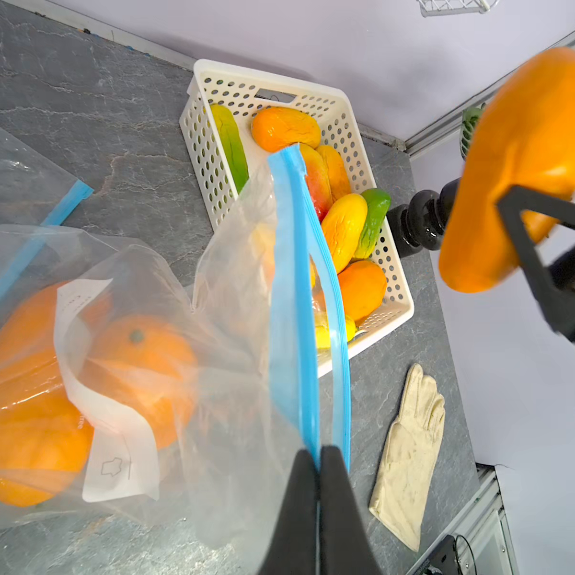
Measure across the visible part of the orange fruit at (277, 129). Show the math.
True size ≈ 9.8 cm
Edge pixels: (251, 132), (318, 125)
Apparent size = √((318 − 251)² + (132 − 125)²) = 67 px
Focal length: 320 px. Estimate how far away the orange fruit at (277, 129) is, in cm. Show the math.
Distance from the camera = focal length × true size / apparent size = 320 × 9.8 / 67 = 46.8 cm
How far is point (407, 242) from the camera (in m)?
0.59
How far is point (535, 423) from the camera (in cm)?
65.5
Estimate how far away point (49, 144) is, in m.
0.31
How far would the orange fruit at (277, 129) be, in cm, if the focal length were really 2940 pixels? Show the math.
Distance from the camera = focal length × true size / apparent size = 2940 × 9.8 / 67 = 430.0 cm
